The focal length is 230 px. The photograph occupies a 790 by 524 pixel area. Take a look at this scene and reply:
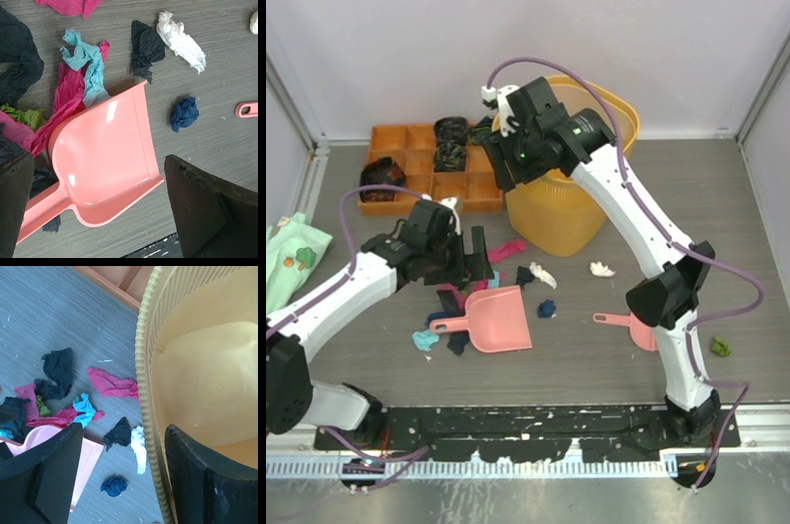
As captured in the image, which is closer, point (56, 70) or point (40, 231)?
point (56, 70)

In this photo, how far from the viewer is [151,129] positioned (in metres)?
0.292

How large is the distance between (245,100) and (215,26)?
0.408 feet

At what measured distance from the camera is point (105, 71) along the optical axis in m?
0.239

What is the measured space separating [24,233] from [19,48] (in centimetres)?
16.5

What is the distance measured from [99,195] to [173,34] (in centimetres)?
20.0

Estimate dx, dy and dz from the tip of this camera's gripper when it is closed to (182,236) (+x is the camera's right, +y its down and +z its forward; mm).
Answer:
(46, 35, -29)

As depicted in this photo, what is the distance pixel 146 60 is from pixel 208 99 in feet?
0.386

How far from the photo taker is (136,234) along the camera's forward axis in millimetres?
339

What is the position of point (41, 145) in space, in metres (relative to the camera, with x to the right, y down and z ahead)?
(-0.085, 0.016, 0.215)

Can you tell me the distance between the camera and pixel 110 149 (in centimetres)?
26.9

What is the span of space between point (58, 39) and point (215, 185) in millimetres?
183

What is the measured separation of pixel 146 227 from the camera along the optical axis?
344 millimetres

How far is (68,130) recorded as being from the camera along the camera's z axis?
23.1 centimetres

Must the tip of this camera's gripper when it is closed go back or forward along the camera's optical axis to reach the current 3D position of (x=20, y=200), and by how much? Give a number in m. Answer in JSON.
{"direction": "back", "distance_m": 0.031}

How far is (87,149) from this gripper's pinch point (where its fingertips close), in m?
0.109

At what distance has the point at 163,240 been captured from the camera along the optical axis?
0.373m

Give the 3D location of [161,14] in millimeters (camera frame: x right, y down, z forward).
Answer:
(32, -117, 242)

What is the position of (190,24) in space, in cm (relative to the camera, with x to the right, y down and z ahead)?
(6.8, -11.9, 27.1)

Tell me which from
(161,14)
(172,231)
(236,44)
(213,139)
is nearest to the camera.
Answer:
(161,14)

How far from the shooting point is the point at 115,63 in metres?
0.242

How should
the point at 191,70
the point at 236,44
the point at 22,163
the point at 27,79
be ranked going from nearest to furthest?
the point at 22,163 < the point at 27,79 < the point at 191,70 < the point at 236,44

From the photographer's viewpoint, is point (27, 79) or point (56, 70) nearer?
point (27, 79)

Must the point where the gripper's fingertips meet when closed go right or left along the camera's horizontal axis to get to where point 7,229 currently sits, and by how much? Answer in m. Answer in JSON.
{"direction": "left", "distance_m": 0.036}

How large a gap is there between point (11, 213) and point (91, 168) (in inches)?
6.30

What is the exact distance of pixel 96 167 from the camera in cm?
26.8
